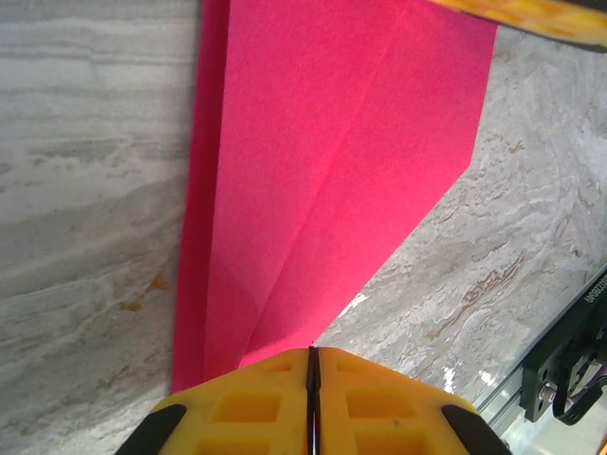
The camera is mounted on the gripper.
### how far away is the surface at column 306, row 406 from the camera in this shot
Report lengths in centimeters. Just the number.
6.4

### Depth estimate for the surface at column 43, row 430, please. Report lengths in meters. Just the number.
0.081

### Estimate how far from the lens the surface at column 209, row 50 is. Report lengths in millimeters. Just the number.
76

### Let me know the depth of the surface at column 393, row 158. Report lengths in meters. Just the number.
0.112

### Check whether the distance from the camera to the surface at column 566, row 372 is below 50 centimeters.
yes

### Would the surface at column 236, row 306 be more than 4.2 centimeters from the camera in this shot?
yes

